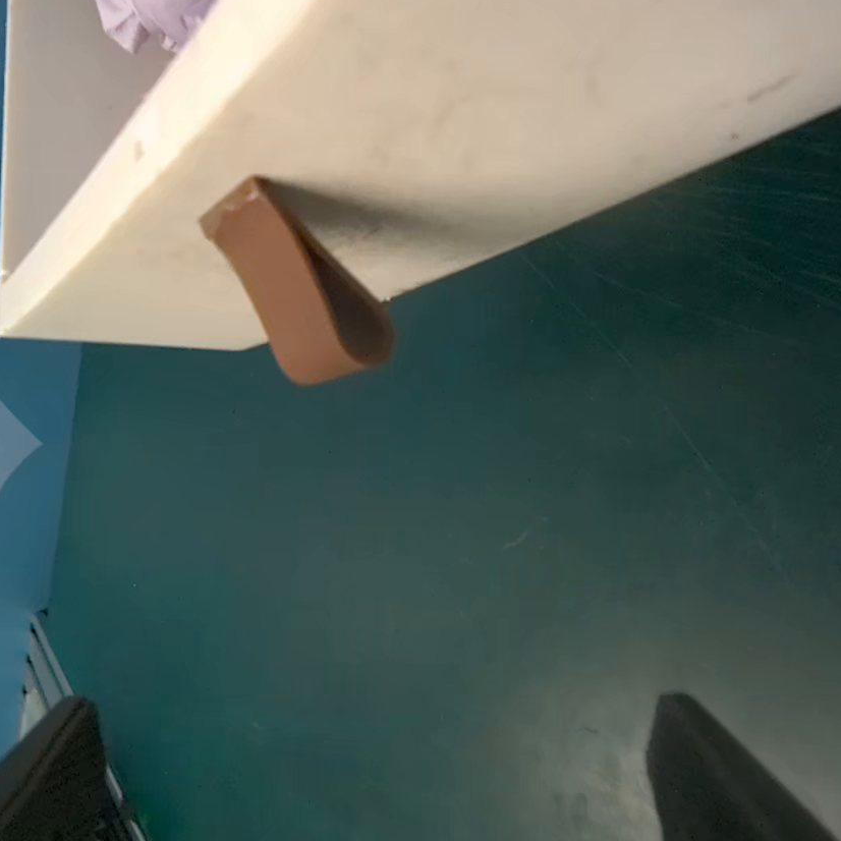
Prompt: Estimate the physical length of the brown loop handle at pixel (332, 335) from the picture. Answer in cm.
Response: Looks like 3.7 centimeters.

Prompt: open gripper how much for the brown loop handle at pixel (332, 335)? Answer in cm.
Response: It measures about 1.5 centimeters.

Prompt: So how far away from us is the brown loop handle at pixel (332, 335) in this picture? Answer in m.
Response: Close to 0.107 meters.

